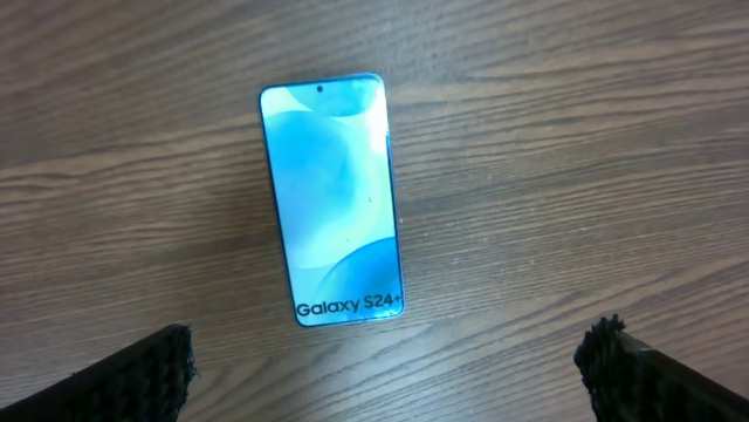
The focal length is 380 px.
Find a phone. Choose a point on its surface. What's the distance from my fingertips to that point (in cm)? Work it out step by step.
Where the fingertips would meet: at (371, 346), depth ~ 9.5 cm
Phone: at (323, 116), depth ~ 22.9 cm
Forward = object depth - fingertip depth = 22.9 - 9.5 = 13.4 cm
Right of the fingertips ~ -3.0 cm
Down from the fingertips ~ -9.1 cm
Distance = sqrt(forward**2 + right**2 + down**2) = sqrt(13.4**2 + (-3.0)**2 + (-9.1)**2) = 16.5 cm
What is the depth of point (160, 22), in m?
0.220
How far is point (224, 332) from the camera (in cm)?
26.5
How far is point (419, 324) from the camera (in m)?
0.273
